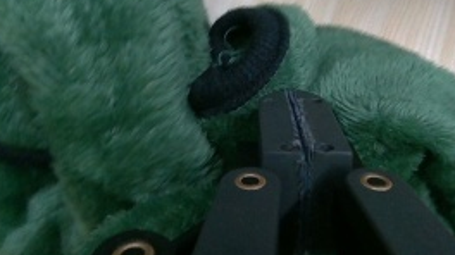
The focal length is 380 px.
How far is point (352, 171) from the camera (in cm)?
7.4
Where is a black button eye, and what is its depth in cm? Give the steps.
Pixel: (242, 59)
Endpoints: (223, 112), (260, 8)
Span in the image = √((260 - 223)² + (112 - 8)²) = 110 px
Physical span ≈ 2.8 cm
Distance = focal length · physical span / span in the image = 380 · 2.8 / 110 = 9.7 cm
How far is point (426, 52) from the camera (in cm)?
17.4
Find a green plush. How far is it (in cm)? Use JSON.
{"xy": [66, 105], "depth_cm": 8.8}
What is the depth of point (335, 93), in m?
0.10
